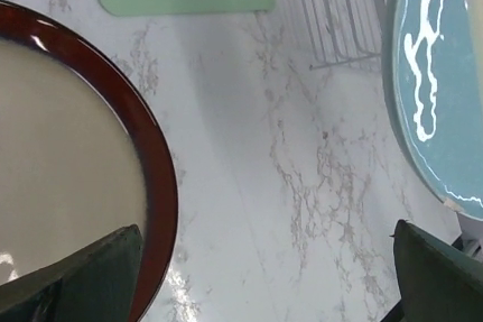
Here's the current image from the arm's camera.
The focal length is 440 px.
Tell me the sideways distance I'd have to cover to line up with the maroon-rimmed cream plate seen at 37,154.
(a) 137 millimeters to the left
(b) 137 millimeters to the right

(a)

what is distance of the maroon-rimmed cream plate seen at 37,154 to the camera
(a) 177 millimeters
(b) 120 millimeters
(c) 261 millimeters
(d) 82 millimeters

(c)

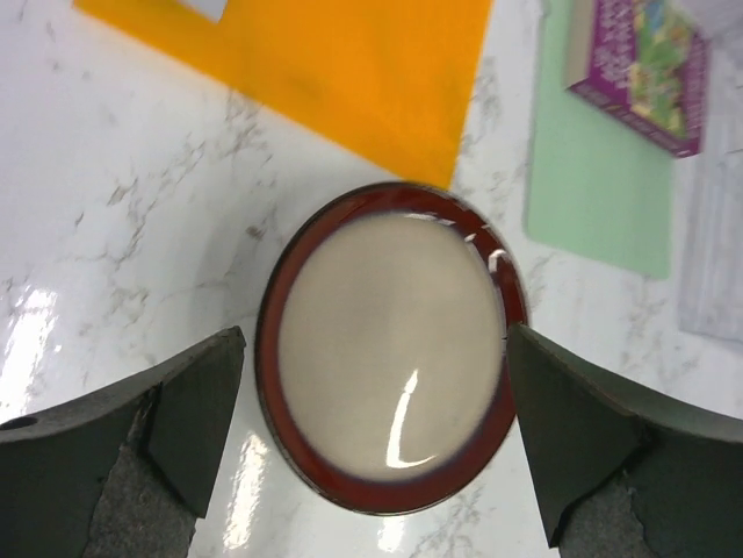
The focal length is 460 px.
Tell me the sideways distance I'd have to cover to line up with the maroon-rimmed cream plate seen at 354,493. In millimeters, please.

12 millimeters to the left

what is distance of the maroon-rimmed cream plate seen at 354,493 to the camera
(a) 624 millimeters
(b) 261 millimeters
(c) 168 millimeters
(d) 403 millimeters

(b)

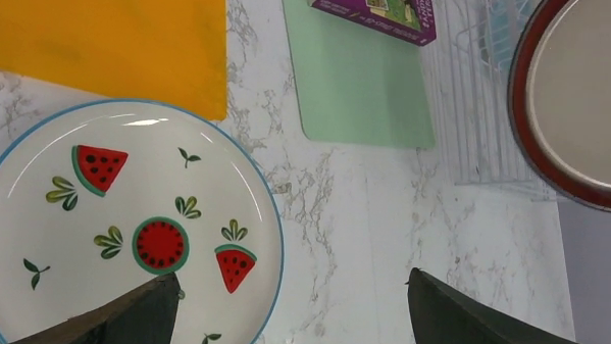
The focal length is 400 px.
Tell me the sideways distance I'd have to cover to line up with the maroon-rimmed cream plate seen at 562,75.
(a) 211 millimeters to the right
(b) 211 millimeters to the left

(a)

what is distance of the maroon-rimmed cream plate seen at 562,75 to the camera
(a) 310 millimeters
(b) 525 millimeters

(a)

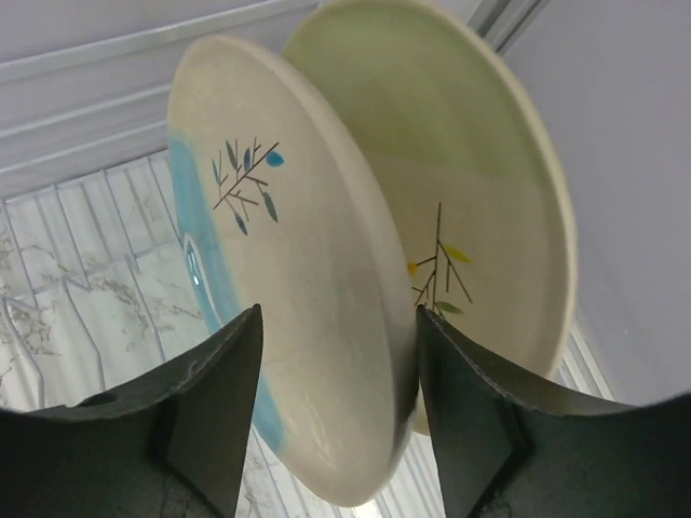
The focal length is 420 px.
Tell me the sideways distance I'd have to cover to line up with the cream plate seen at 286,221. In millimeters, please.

19 millimeters to the left

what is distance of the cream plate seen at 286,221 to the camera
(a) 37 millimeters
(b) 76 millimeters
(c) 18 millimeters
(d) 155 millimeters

(d)

